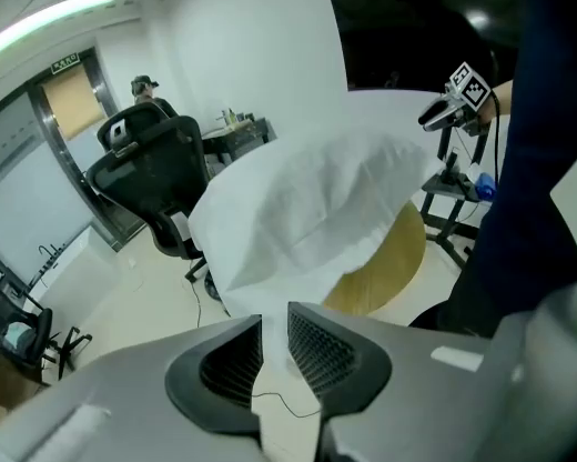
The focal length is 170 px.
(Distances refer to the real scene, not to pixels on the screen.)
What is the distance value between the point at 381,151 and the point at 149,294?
1.842m

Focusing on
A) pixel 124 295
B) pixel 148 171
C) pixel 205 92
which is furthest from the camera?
pixel 205 92

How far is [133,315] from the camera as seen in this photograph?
1025mm

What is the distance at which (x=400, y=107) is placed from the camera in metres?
0.804

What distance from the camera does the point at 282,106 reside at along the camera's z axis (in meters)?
1.195

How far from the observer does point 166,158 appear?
1.740 ft

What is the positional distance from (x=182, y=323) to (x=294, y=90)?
6.314 ft

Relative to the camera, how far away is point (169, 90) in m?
1.300

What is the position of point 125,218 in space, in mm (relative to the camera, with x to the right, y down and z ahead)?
(-2384, -169, 1824)

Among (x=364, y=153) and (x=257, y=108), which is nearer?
(x=364, y=153)

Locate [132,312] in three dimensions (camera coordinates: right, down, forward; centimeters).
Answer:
(-136.1, 75.0, 104.9)

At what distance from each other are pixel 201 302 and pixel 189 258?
462 millimetres

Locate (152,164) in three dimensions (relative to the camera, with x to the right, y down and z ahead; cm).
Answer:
(-53.6, -26.2, 51.4)

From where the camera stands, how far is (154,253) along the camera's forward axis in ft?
5.130

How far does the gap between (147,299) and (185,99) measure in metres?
2.261

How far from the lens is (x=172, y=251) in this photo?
79.7 centimetres

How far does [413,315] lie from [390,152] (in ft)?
3.159

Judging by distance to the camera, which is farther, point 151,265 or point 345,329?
point 151,265

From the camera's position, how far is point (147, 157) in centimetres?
47.5

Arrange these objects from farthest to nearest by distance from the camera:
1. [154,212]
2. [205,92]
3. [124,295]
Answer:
[205,92] > [124,295] > [154,212]

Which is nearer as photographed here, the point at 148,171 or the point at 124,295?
the point at 148,171

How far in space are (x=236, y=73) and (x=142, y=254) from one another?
2223 millimetres

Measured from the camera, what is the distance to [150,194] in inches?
24.17
